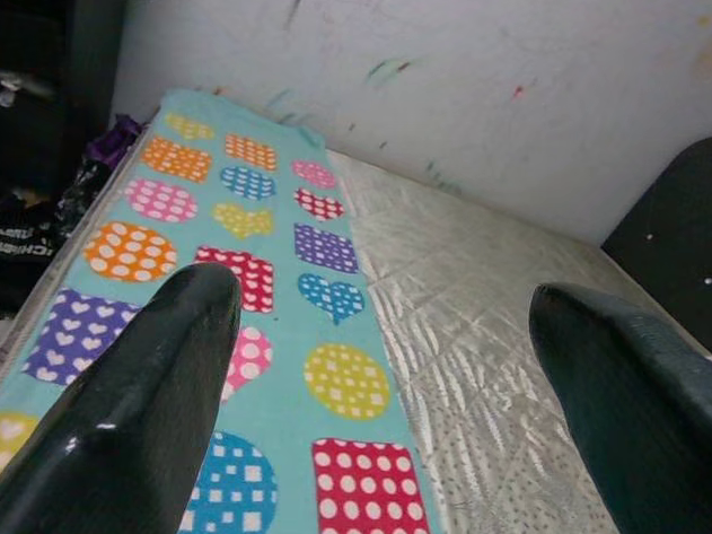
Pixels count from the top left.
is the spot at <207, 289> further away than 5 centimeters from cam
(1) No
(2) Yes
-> 2
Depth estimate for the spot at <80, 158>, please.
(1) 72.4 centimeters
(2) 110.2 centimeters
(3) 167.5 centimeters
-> 2
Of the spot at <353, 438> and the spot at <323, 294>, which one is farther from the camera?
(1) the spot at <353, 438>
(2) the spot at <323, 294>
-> 2
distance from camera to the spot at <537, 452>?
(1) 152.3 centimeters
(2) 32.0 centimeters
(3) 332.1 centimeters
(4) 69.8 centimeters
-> 4
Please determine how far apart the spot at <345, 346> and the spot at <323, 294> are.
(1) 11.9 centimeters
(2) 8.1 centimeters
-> 1
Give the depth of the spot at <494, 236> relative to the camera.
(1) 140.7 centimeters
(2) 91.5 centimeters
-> 1
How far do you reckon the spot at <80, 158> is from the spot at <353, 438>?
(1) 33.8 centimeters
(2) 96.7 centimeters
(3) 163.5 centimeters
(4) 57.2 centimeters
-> 2
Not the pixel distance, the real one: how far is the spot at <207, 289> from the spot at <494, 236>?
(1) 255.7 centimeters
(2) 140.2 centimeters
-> 2
